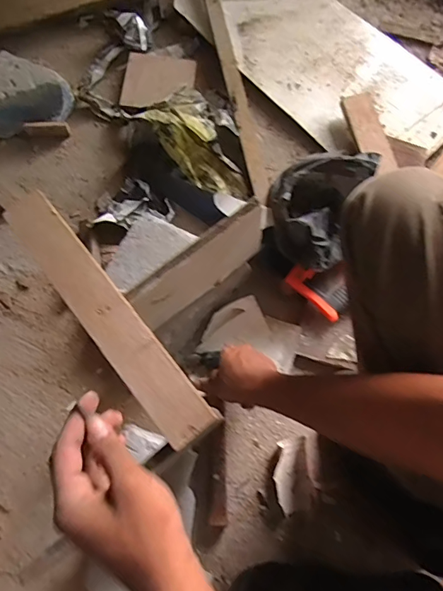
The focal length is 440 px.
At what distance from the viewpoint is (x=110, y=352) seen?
467mm

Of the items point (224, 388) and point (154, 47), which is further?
point (154, 47)

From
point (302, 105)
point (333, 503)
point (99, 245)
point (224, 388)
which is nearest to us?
point (224, 388)

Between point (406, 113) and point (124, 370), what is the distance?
0.684 metres

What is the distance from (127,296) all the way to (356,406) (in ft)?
0.889

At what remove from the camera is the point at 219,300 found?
67.4 centimetres

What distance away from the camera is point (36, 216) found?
20.35 inches

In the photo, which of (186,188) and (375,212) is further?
(186,188)

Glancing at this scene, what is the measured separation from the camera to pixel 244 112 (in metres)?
0.784

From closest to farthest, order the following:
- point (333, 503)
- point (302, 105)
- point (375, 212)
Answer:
point (375, 212) < point (333, 503) < point (302, 105)

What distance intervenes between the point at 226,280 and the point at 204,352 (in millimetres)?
124

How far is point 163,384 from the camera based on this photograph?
0.455 meters

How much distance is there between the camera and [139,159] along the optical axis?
0.760 meters

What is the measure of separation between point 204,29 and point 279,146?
265 millimetres

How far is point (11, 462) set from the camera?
65.6cm

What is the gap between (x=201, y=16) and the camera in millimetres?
819

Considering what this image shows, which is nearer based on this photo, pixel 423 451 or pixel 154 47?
pixel 423 451

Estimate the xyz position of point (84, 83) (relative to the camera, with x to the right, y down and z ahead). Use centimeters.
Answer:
(-25.5, -39.7, 82.1)

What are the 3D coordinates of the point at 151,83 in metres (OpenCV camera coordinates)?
(-0.131, -0.397, 0.820)

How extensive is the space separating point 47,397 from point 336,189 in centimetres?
56.4

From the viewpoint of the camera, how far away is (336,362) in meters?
0.674

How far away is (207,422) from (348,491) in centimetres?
32.3

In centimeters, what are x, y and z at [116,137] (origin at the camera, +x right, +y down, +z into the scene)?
(-18.9, -28.4, 79.1)
